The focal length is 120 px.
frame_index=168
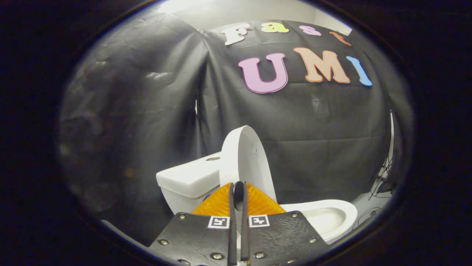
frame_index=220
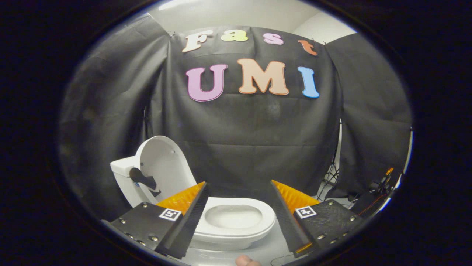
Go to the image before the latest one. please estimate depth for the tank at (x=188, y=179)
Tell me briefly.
The tank at (x=188, y=179) sits 6.9 in from the camera.
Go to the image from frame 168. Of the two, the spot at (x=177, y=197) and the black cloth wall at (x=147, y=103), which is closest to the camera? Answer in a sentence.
Of the black cloth wall at (x=147, y=103) and the spot at (x=177, y=197), the one nearer the lens is the spot at (x=177, y=197).
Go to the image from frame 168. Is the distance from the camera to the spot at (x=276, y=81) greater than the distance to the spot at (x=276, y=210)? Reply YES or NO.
YES
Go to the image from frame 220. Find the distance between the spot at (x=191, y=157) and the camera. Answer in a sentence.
From where the picture was taken, the spot at (x=191, y=157) is about 32.2 in away.
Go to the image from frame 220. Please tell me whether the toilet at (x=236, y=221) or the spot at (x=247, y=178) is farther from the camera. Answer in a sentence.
Of the two, the toilet at (x=236, y=221) and the spot at (x=247, y=178), the farther is the spot at (x=247, y=178).
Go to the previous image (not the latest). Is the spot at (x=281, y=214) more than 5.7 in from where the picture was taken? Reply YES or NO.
NO
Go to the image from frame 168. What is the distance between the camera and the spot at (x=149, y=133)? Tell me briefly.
The spot at (x=149, y=133) sits 17.0 in from the camera.
